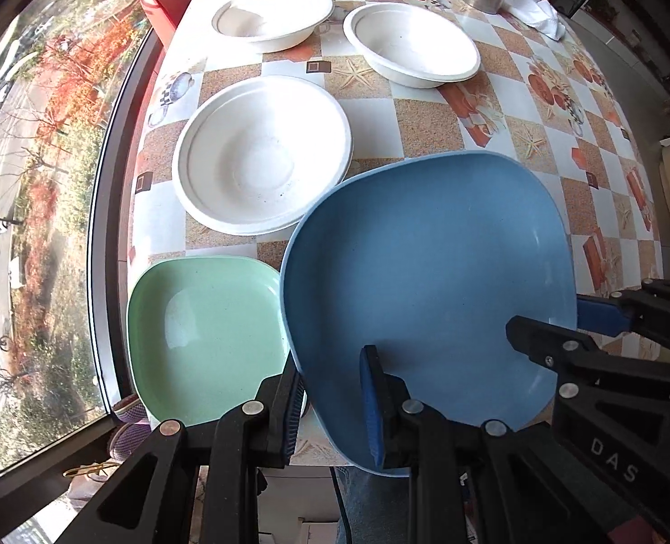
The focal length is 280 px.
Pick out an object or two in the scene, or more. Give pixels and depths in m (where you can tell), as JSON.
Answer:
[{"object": "green square plate", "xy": [204, 329], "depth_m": 0.212}, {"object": "large window", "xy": [46, 202]}, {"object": "crumpled white tissue", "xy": [534, 12]}, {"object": "blue square plate", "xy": [430, 270], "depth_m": 0.124}]

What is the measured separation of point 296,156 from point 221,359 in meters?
0.178

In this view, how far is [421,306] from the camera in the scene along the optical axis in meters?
0.125

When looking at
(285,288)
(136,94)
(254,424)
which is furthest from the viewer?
(136,94)

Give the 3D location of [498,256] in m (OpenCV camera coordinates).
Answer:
(0.084, -0.009, 0.126)

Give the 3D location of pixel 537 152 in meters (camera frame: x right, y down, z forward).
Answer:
(0.206, -0.126, 0.210)

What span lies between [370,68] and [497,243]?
0.207 metres

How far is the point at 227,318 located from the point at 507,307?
0.651 ft

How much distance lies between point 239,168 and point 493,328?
21.3 centimetres

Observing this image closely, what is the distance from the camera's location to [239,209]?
0.204 m

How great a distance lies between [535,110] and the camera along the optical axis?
0.213 meters

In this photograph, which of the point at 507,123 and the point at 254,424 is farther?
the point at 507,123

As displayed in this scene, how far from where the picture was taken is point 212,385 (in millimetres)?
211

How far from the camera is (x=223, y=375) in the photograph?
0.694 feet

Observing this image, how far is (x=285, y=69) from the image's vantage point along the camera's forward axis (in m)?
0.213

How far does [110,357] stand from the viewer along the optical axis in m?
0.648

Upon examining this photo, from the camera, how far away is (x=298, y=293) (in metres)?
0.112

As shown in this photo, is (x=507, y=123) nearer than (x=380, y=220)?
No
